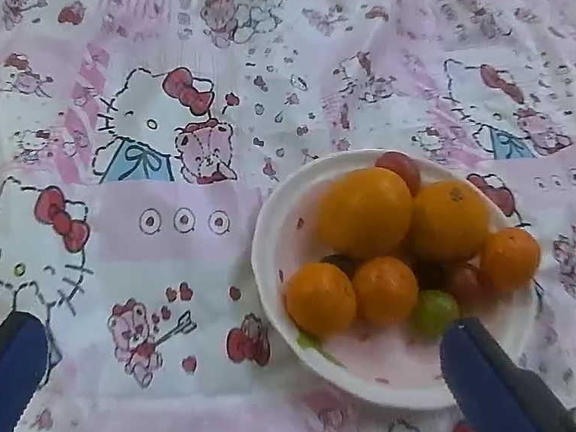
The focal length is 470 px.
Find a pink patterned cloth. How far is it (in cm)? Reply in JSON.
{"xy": [178, 35], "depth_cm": 44.3}
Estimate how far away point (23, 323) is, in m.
0.097
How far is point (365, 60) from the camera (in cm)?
41.6
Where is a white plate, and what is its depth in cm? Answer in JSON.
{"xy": [389, 367], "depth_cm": 25.7}
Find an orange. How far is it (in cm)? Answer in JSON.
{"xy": [363, 220], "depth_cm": 28.1}
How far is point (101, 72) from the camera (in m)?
0.390
